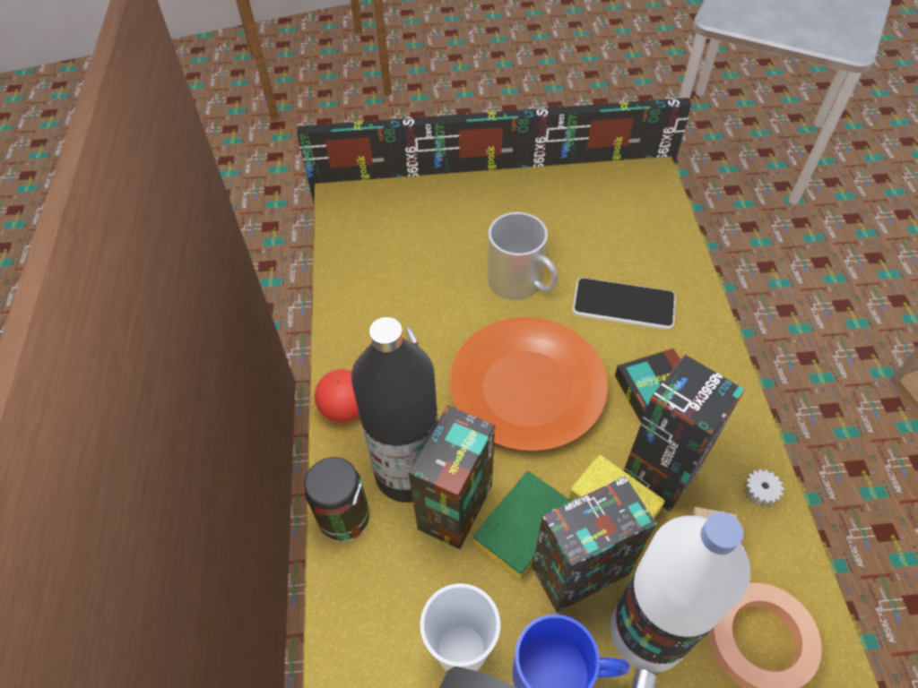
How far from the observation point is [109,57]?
2.749ft

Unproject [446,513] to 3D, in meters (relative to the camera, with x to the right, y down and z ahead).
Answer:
(-0.014, 0.191, 0.833)

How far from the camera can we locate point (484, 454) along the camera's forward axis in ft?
2.721

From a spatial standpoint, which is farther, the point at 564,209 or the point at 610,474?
the point at 564,209

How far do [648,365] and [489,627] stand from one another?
0.427 m

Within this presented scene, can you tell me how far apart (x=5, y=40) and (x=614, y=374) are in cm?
250.2

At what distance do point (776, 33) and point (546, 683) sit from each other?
169.3 centimetres

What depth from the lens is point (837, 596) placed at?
87.0 cm

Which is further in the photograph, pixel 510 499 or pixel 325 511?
pixel 510 499

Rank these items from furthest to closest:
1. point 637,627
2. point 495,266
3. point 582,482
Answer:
point 495,266
point 582,482
point 637,627

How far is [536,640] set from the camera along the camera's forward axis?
2.764 ft

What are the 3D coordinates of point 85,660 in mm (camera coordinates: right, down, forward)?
(-334, 283, 664)

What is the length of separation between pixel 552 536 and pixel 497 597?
0.166 meters

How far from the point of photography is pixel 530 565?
0.889 meters

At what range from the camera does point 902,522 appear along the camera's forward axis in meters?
1.591

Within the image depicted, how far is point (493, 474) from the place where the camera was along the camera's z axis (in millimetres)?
967

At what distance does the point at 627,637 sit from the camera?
0.788 metres

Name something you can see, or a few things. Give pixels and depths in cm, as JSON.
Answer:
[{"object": "sponge", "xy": [518, 523], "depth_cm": 90.1}, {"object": "mug", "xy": [560, 656], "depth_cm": 83.3}]
